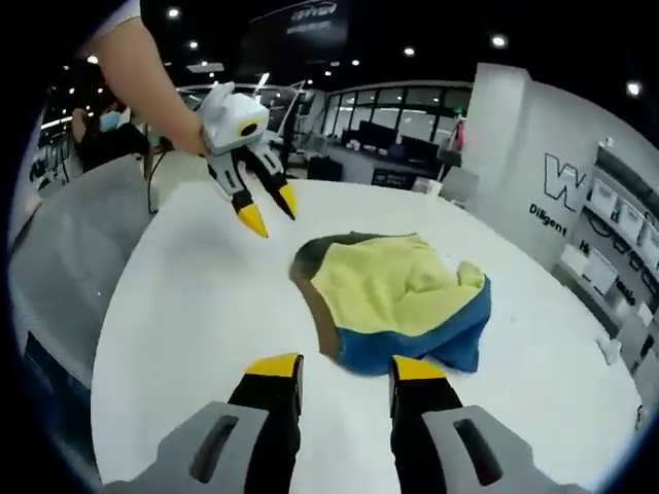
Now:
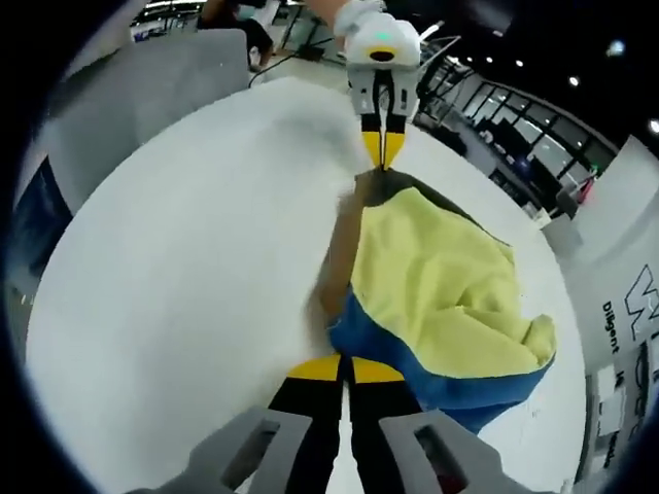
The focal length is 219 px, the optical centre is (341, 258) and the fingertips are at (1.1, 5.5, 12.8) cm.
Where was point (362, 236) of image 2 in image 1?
[324, 296]
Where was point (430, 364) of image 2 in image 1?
[416, 331]
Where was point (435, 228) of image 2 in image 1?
[364, 258]
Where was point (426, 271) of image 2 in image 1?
[376, 285]
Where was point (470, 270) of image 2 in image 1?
[400, 268]
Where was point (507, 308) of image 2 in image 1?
[436, 274]
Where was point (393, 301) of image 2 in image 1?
[369, 314]
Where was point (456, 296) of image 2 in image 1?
[402, 288]
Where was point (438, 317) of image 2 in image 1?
[400, 305]
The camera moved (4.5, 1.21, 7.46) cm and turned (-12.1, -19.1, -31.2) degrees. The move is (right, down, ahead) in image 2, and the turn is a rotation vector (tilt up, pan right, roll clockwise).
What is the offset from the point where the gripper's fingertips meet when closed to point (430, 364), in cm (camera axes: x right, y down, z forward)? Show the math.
Match in image 1: (416, 331)
Lens distortion: too large to triangulate
Estimated depth: about 13.3 cm
Right of the camera: about 6.4 cm
Down from the camera: about 7.6 cm
From the fingertips = (right, down, depth) - fingertips = (6.4, 7.6, 13.3) - (1.1, 5.5, 12.8) = (5.3, 2.1, 0.5) cm
Between the fingers? no
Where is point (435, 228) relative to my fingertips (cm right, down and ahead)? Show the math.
Match in image 1: (364, 258)
Lens distortion: too large to triangulate
Estimated depth: about 20.2 cm
Right of the camera: about 9.3 cm
Down from the camera: about -2.9 cm
From the fingertips = (right, down, depth) - fingertips = (9.3, -2.9, 20.2) - (1.1, 5.5, 12.8) = (8.2, -8.4, 7.4) cm
Between the fingers? no
